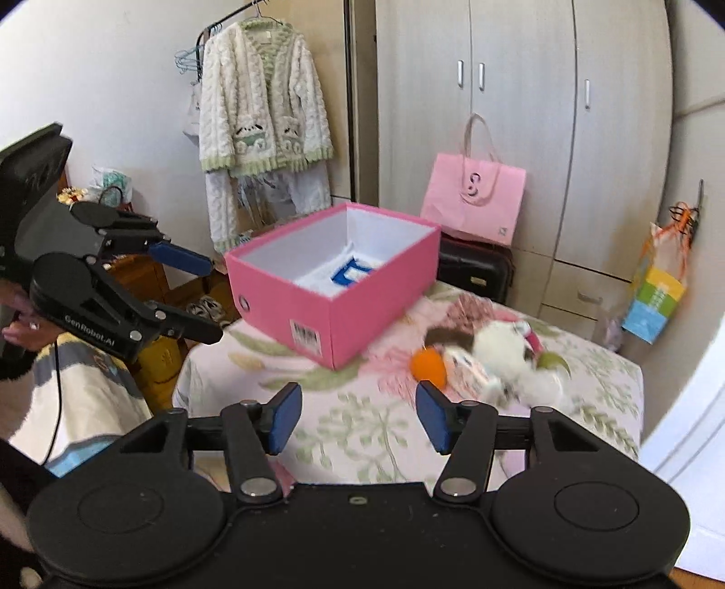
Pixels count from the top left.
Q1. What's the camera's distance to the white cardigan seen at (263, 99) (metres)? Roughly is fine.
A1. 1.03 metres

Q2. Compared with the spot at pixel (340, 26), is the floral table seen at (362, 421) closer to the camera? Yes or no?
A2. yes

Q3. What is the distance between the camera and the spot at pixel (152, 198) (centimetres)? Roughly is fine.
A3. 140 centimetres

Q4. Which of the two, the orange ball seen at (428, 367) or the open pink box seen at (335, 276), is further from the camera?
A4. the open pink box

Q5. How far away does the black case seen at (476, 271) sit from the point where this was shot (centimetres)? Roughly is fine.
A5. 99 centimetres

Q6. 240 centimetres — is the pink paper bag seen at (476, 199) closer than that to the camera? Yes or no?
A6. yes

